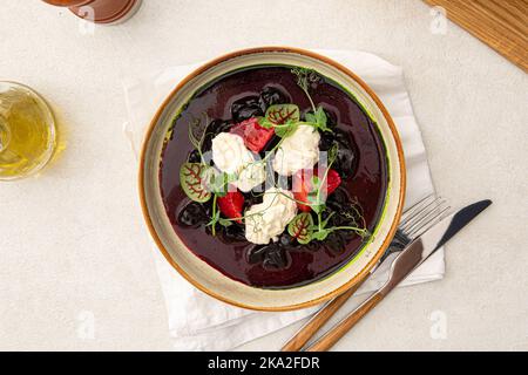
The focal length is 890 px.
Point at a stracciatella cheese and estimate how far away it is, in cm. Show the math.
Position in the image: (237, 161)
Edge pixels: (216, 136), (258, 184)
Size in the image = sqrt((258 - 216)^2 + (184 - 136)^2) = 64 px
Actual size: about 5.1 cm
Distance from the camera = focal length * actual size / size in the image = 890 * 5.1 / 64 = 70.9 cm
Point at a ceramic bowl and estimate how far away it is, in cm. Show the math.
Position in the image: (212, 274)
Edge pixels: (210, 293), (334, 61)
Size in the image = sqrt((334 - 210)^2 + (293 - 61)^2) = 263 px
Actual size: about 21.3 cm
Distance from the camera = focal length * actual size / size in the image = 890 * 21.3 / 263 = 72.1 cm
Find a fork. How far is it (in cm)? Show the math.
Position in the image: (398, 244)
Edge pixels: (282, 350), (441, 198)
Size in the image = sqrt((441 - 282)^2 + (350 - 198)^2) = 220 px
Actual size: about 18.9 cm
Distance from the camera = focal length * actual size / size in the image = 890 * 18.9 / 220 = 76.5 cm
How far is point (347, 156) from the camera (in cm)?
71.2
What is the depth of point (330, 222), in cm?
71.8
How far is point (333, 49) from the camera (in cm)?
76.7
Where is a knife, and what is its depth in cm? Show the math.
Position in the image: (405, 267)
Edge pixels: (306, 349), (487, 199)
Size in the image = sqrt((487 - 306)^2 + (349 - 199)^2) = 235 px
Actual size: about 20.1 cm
Distance from the camera = focal length * actual size / size in the image = 890 * 20.1 / 235 = 76.1 cm
